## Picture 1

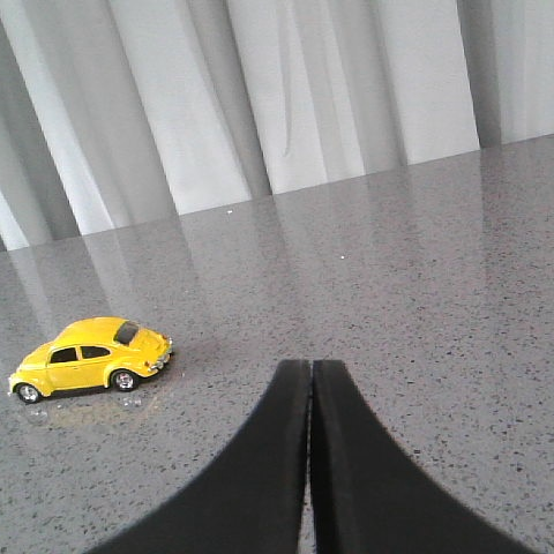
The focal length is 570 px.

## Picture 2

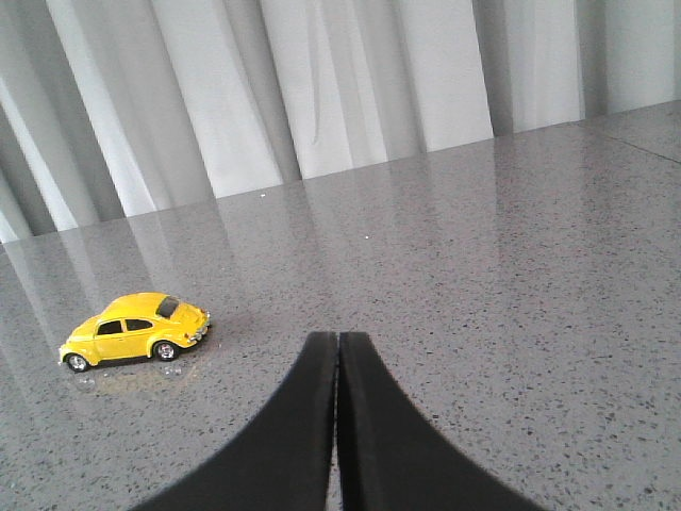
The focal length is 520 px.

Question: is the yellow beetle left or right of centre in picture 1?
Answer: Left.

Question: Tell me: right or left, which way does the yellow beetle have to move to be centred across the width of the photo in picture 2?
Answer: Right.

